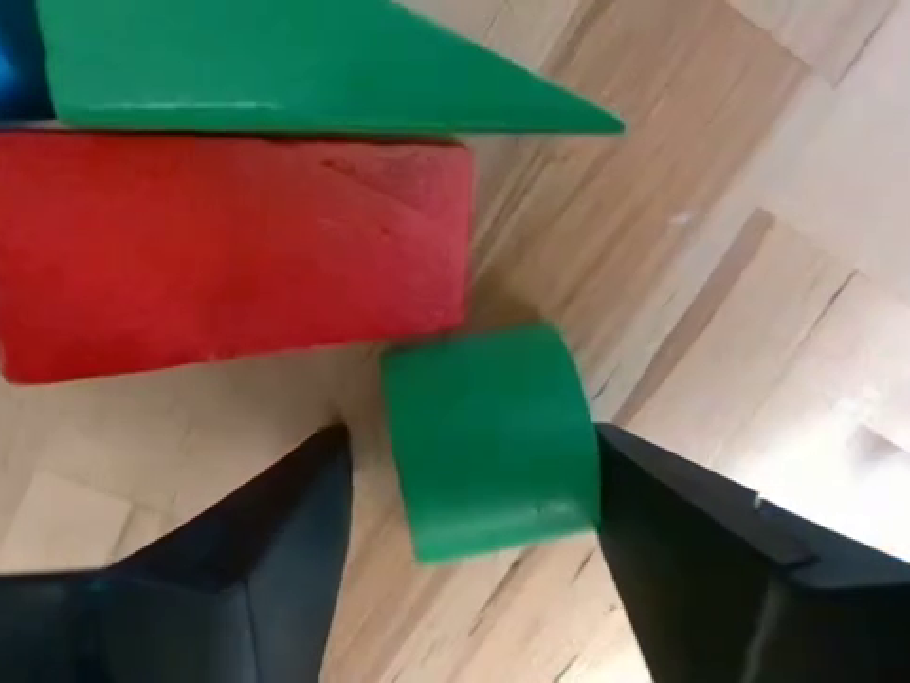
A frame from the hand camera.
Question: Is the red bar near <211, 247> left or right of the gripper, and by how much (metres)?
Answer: Left by 0.036 metres.

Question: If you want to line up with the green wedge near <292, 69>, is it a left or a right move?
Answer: Left.

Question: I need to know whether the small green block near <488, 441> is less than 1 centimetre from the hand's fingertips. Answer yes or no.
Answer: No.

